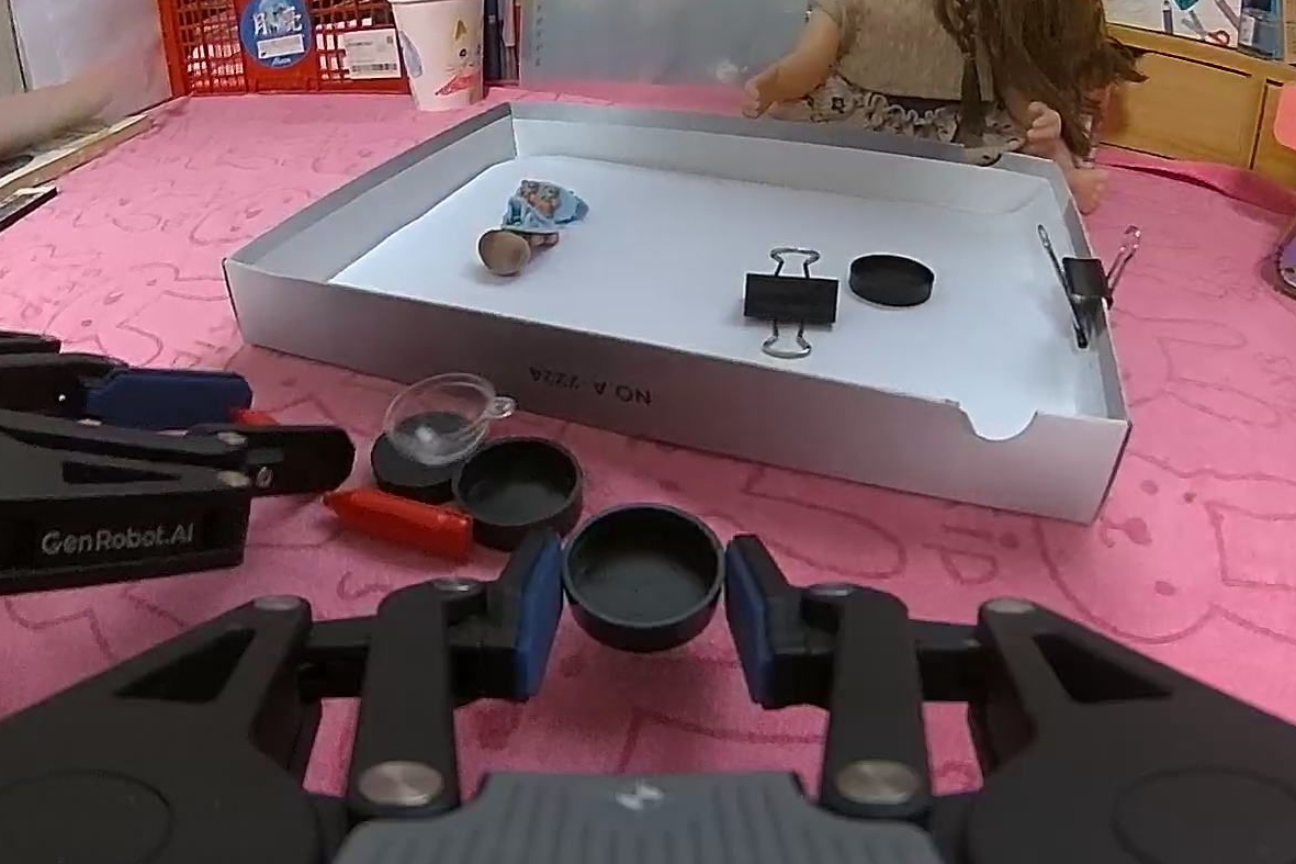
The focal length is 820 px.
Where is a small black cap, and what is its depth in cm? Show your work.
Pixel: (642, 570)
Opposite edges: (644, 505), (644, 653)
Size in pixels = 653 - 505 = 148 px
Physical size ≈ 3.0 cm
Depth = focal length * physical size / size in pixels = 820 * 3.0 / 148 = 16.6 cm
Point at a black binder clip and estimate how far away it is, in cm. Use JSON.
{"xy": [788, 296], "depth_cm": 28.7}
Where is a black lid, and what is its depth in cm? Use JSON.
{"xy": [891, 282], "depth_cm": 30.3}
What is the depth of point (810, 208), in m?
0.386
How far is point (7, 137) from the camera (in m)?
0.532
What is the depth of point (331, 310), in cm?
26.1
